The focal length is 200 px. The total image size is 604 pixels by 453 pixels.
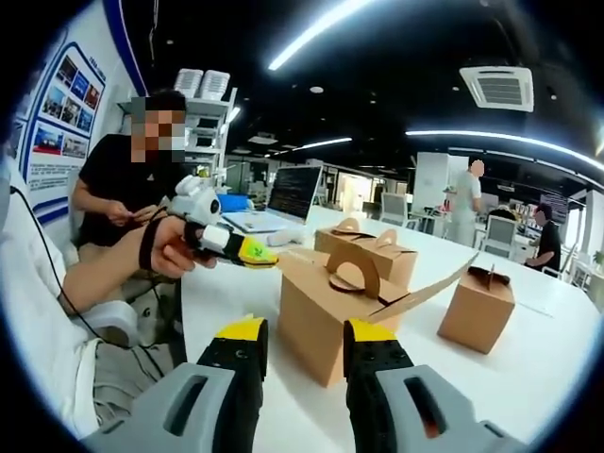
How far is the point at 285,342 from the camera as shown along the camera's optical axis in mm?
198

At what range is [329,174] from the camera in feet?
17.815

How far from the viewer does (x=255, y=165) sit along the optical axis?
18.476 feet

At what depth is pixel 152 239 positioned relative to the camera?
221 millimetres

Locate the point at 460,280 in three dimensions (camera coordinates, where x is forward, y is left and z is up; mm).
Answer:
(197, -204, -70)

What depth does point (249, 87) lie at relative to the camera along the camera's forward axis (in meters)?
2.765

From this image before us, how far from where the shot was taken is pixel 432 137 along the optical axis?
3466 mm

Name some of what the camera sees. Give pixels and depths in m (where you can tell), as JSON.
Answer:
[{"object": "paper box", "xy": [326, 315], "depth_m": 0.141}, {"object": "white table", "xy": [556, 387]}, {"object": "laptop", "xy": [293, 195], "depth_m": 0.857}]

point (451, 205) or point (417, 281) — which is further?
point (451, 205)

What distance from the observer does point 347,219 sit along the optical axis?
1.323ft

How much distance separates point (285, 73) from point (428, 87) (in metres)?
2.114

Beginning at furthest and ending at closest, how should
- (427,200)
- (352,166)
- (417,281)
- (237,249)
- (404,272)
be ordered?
(352,166), (427,200), (417,281), (404,272), (237,249)

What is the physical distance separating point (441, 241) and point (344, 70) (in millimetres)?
2571

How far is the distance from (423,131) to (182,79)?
165.24 inches

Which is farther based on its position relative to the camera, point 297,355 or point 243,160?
point 243,160

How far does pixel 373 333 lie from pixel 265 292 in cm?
24.2

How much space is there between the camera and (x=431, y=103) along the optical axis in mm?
2205

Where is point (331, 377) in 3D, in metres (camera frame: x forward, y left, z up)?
(0.138, -0.023, -0.133)
